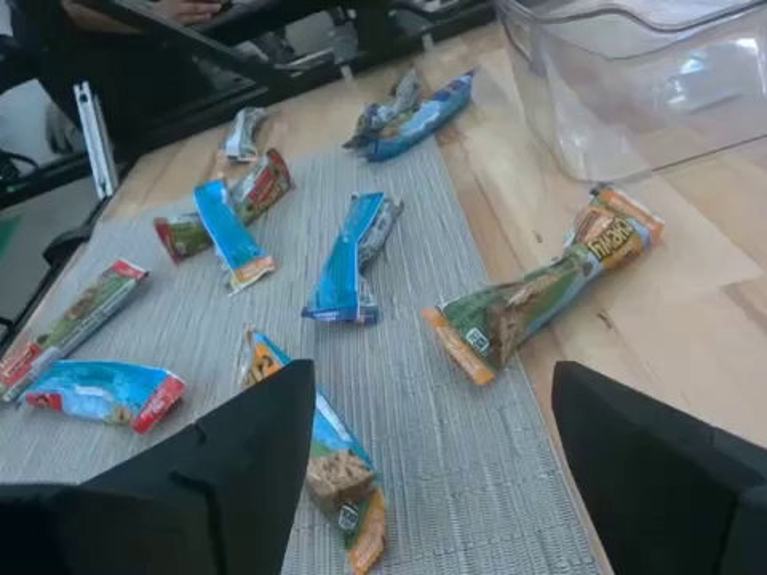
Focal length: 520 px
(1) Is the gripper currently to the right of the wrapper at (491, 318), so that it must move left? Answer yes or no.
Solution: no
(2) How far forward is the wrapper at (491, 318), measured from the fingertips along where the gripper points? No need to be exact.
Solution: 13 cm
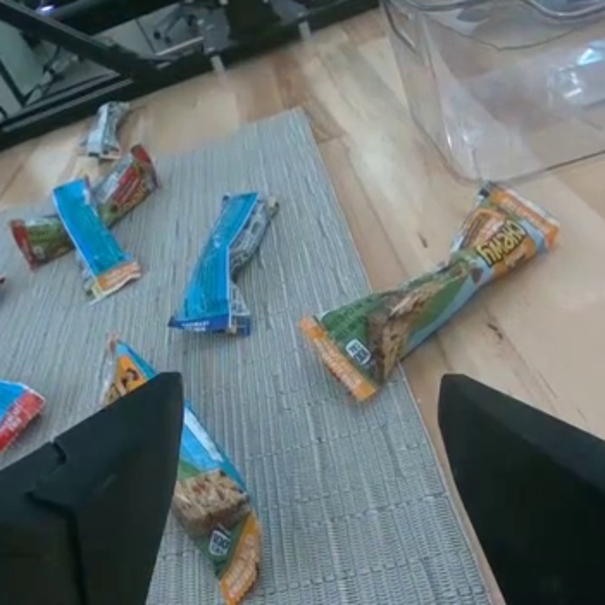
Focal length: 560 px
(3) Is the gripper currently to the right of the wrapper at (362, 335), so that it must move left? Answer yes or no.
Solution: no
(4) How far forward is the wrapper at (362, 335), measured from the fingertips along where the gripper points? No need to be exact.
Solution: 12 cm
